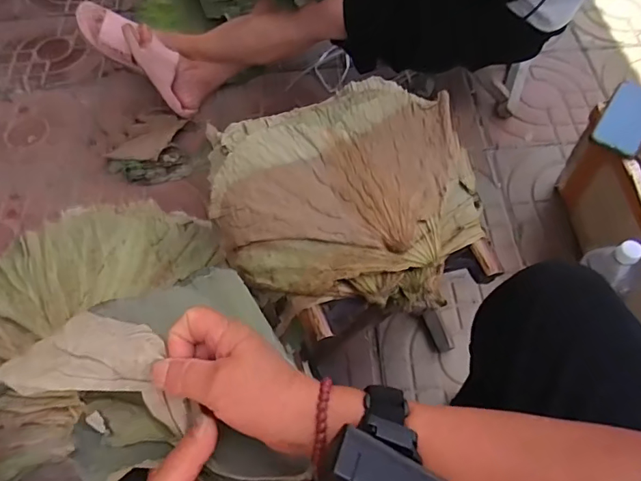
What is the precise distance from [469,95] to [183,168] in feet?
2.39

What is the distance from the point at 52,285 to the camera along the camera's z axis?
0.81 m

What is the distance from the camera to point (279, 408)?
0.30m

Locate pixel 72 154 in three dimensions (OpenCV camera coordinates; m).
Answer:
(-0.592, -0.204, 1.167)

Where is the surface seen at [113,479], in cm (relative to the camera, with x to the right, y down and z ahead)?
(-14.2, 16.4, 33.6)

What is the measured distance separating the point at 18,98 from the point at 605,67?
152.7cm

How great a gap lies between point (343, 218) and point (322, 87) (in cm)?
71.7

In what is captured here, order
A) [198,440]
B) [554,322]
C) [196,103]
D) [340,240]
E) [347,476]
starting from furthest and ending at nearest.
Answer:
1. [196,103]
2. [340,240]
3. [554,322]
4. [198,440]
5. [347,476]

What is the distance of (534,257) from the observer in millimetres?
978

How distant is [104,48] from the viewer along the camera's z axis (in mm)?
1102

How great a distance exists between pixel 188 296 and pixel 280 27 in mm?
794

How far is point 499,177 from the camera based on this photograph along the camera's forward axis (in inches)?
43.73

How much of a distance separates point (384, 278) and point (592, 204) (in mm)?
544

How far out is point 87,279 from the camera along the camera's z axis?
0.81 meters

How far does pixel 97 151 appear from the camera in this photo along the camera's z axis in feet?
3.84

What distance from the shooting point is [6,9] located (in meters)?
1.51

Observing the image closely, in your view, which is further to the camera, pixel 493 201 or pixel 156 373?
pixel 493 201

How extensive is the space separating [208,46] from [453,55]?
55.4 centimetres

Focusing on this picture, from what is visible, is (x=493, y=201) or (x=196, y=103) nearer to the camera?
(x=493, y=201)

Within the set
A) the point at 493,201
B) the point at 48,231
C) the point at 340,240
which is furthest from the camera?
the point at 493,201

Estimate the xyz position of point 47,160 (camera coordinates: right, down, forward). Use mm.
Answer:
(-651, -190, 1167)

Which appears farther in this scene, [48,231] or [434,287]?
[48,231]

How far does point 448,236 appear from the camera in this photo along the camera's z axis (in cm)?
60.8
